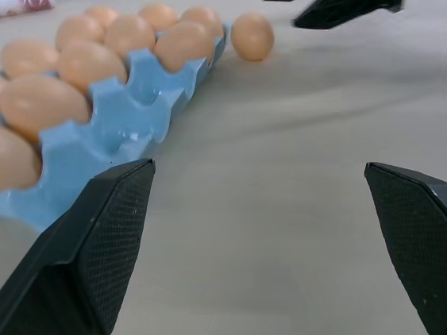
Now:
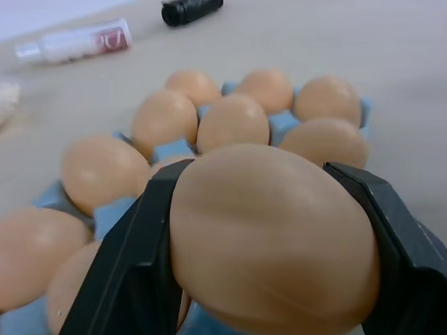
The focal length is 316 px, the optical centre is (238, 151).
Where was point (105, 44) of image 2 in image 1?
[27, 3]
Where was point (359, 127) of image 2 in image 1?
[223, 41]
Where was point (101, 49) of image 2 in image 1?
[24, 7]
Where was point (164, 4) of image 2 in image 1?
out of view
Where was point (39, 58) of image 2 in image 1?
out of view
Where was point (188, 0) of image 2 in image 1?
out of view
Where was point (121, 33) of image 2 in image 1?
out of view
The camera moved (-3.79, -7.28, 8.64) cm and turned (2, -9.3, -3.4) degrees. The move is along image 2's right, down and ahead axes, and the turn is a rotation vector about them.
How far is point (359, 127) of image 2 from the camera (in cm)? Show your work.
Match in image 1: (223, 41)
Lens distortion: small
With the camera's turn undone = (223, 41) rotated by (-2, 9.3, 3.4) degrees = (281, 53)
Parallax in x = 281 − 359 = -78 px
Pixels from centre = 281 − 238 = 43 px
Depth = (focal length × move right − pixels from centre × move ahead) / parallax = (316 × (-3.79) − 43 × 8.64) / (-78) = (-1197.64 − 371.52) / (-78) = -1569.16 / (-78) = 20.1 cm
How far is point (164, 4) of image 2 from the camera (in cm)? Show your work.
Match in image 1: out of view, so can't triangulate
Depth ≈ 44.8 cm
